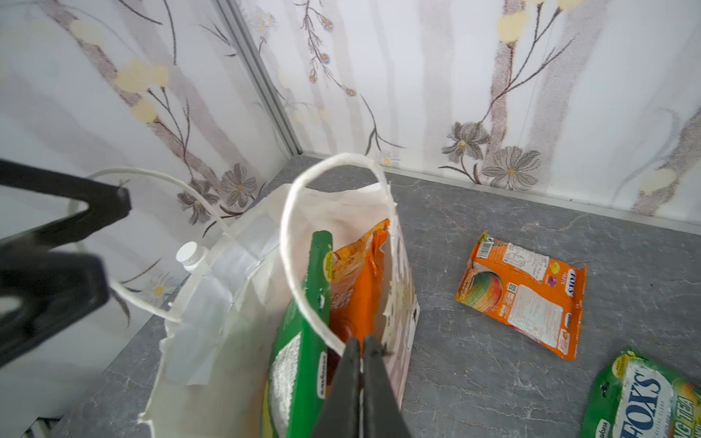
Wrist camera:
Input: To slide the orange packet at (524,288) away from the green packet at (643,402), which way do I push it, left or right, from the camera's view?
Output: left
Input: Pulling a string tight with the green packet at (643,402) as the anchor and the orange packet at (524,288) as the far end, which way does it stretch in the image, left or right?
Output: left
